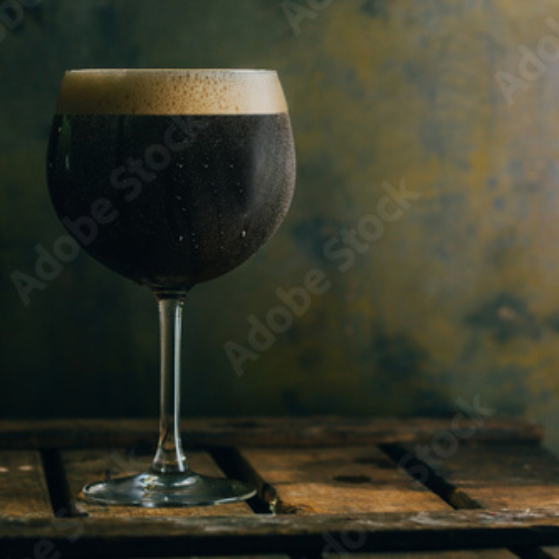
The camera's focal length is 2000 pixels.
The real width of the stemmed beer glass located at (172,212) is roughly 3.9 inches.
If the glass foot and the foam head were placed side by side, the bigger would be the foam head.
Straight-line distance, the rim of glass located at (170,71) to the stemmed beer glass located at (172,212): 2.4 inches.
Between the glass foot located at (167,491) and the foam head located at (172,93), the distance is 7.0 inches.
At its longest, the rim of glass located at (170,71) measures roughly 3.7 inches.
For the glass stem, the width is 0.3 inches.
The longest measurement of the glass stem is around 3.3 inches.
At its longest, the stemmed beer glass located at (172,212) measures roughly 7.5 inches.
